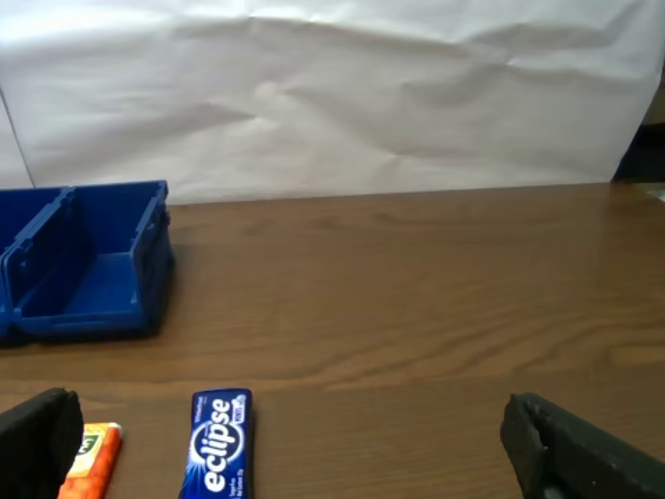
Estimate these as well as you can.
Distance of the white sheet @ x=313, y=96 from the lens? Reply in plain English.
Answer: The distance from the camera to the white sheet @ x=313, y=96 is 557 mm.
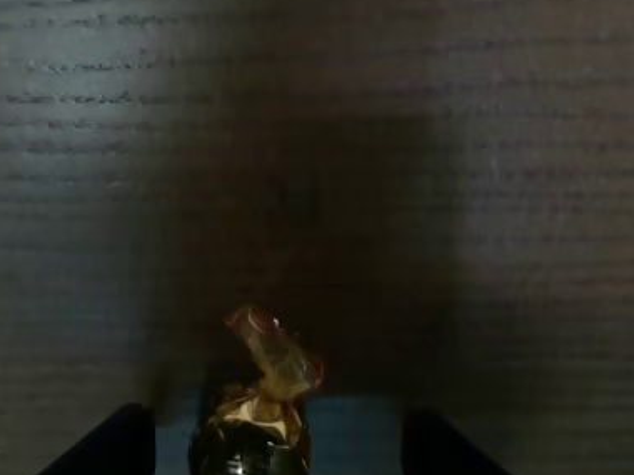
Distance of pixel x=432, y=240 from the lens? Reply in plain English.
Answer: The distance from the camera to pixel x=432, y=240 is 93 mm.
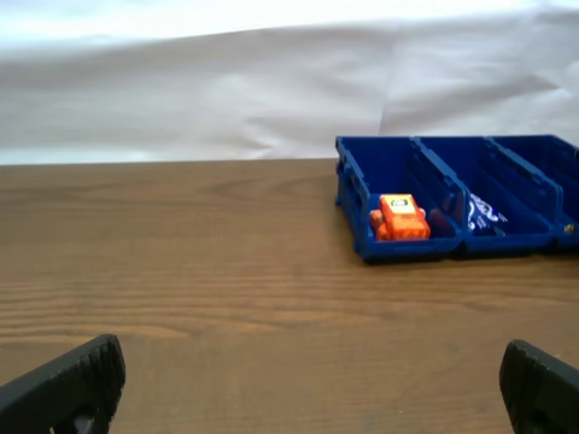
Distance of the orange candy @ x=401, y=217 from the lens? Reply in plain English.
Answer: The distance from the camera to the orange candy @ x=401, y=217 is 387 mm.
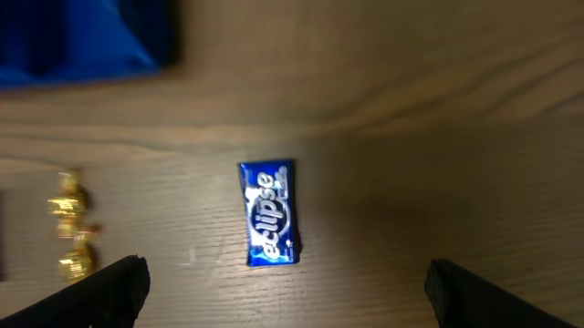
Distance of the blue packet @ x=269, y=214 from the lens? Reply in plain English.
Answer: The distance from the camera to the blue packet @ x=269, y=214 is 216 mm.
